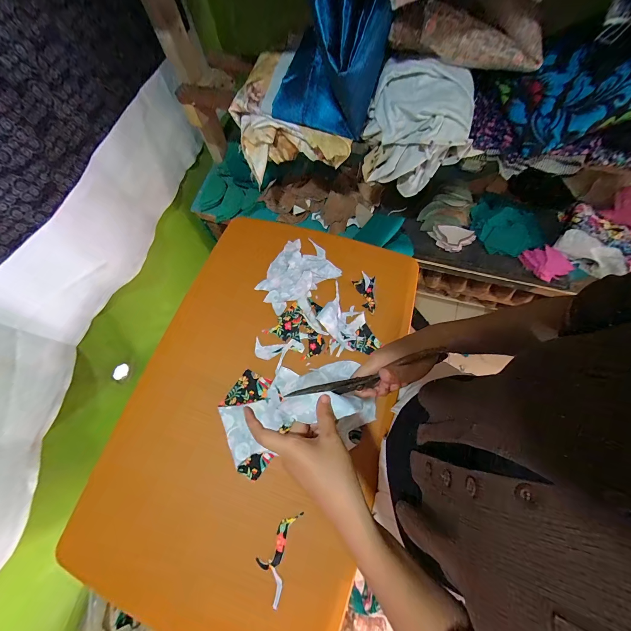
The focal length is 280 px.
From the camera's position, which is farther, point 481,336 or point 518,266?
point 518,266

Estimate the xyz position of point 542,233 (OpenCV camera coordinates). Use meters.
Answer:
(0.591, -0.213, 0.728)

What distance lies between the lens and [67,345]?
2.109ft

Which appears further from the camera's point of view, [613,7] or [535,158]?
[535,158]

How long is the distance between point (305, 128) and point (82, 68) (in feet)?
1.42

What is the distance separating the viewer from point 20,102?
441 millimetres

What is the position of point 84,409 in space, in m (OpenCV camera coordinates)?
(-0.585, 0.237, 0.706)

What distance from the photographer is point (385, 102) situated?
1.655 ft

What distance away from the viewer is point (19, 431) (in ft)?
1.79

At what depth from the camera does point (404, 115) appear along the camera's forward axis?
483mm

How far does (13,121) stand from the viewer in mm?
437

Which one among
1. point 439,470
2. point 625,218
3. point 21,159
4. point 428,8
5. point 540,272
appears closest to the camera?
point 439,470

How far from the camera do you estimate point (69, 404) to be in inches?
26.41

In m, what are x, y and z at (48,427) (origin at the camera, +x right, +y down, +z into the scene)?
(-0.578, 0.242, 0.605)

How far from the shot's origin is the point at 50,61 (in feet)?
1.56

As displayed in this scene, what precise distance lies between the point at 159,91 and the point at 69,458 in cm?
92.4

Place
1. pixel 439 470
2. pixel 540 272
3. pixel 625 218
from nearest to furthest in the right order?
pixel 439 470 → pixel 540 272 → pixel 625 218

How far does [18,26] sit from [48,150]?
0.17 metres

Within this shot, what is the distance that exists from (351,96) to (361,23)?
3.45 inches

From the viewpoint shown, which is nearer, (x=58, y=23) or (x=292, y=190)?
(x=58, y=23)

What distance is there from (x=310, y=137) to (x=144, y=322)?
73.8 cm

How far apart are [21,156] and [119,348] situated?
522 mm

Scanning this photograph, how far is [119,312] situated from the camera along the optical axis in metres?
0.82
